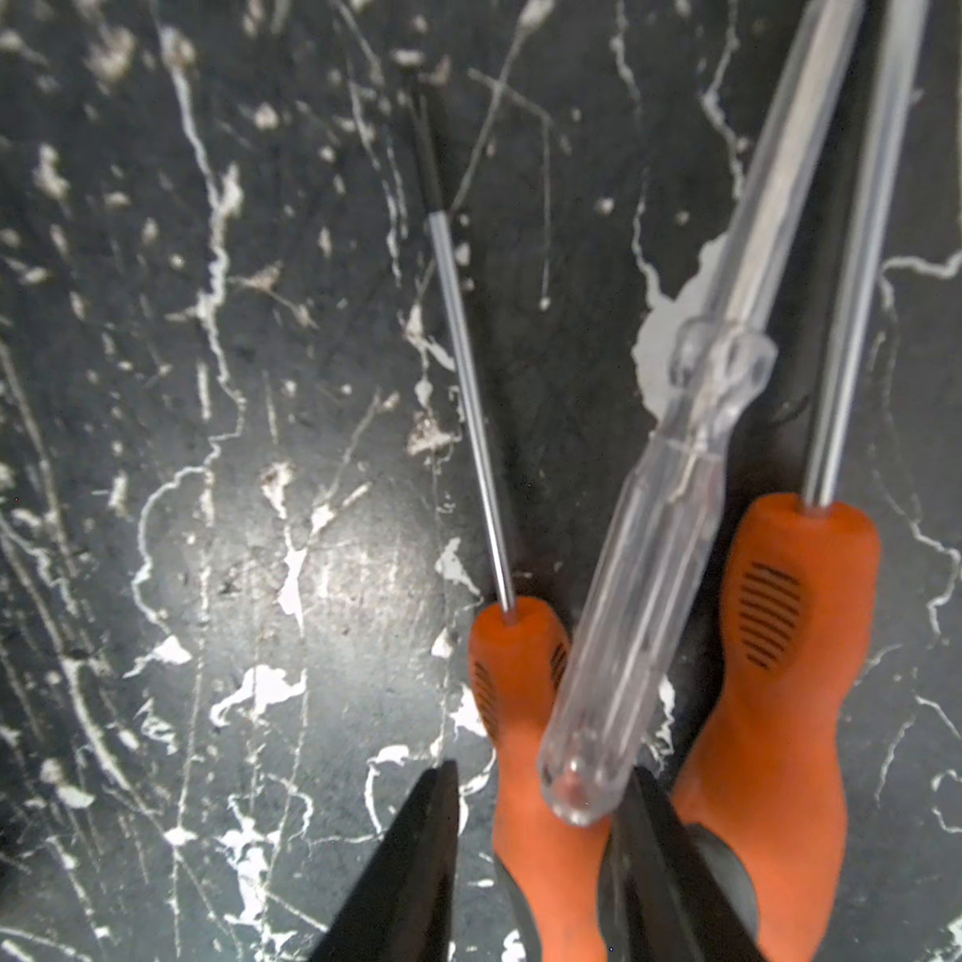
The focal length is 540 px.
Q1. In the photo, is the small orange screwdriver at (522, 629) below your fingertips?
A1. No.

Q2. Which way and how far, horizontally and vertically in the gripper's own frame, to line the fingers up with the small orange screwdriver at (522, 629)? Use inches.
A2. To line the gripper up with the small orange screwdriver at (522, 629) in its own frame, it should move 0.2 inches to the left and 1.0 inches up.

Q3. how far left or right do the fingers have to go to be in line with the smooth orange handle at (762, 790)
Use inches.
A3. To be in line with the smooth orange handle at (762, 790), the fingertips should slide 1.5 inches to the right.

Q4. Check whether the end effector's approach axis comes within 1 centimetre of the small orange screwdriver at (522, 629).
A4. no

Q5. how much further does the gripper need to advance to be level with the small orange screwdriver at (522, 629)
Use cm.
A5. The axial distance from the jaws to the small orange screwdriver at (522, 629) is 1.1 centimetres.

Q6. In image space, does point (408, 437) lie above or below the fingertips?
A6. In the 2D image, point (408, 437) is above the fingertips.

